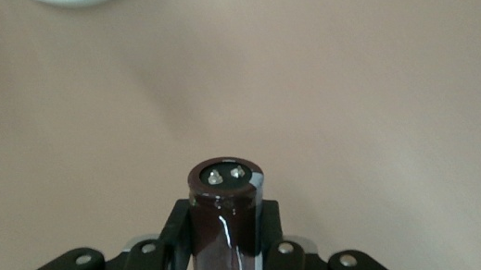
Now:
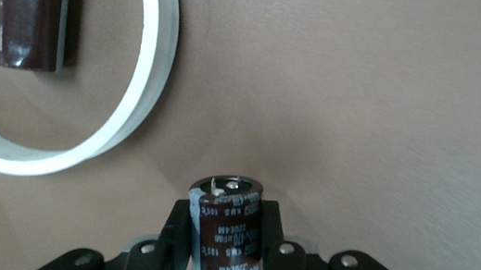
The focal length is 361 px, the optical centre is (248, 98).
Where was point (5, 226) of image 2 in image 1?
[29, 46]
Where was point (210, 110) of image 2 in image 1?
out of view
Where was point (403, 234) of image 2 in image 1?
[302, 43]
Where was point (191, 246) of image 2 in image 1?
on the gripper
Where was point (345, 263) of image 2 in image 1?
on the gripper
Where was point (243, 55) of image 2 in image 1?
out of view
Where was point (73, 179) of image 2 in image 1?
[85, 10]
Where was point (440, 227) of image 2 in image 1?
[323, 38]
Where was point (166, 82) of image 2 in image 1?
out of view
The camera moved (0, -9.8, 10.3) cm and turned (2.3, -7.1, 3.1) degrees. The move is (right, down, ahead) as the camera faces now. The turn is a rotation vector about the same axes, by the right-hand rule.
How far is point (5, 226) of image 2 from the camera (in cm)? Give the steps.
Match in image 1: (29, 46)
Lens distortion: small
Corrected for the turn = (29, 46) rotated by (-2.3, 7.1, -3.1) degrees = (85, 73)
Disparity in y = 73 − 226 = -153 px
Pixels from centre = 73 − 98 = -25 px
Depth = (focal length × move down − pixels from centre × move ahead) ÷ disparity = (361 × (-9.8) − (-25) × 10.3) ÷ (-153) = (-3537.8 − (-257.5)) ÷ (-153) = -3280.3 ÷ (-153) = 21.4 cm
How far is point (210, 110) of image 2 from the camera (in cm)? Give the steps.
Match in image 1: out of view, so can't triangulate
Depth ≈ 17.9 cm
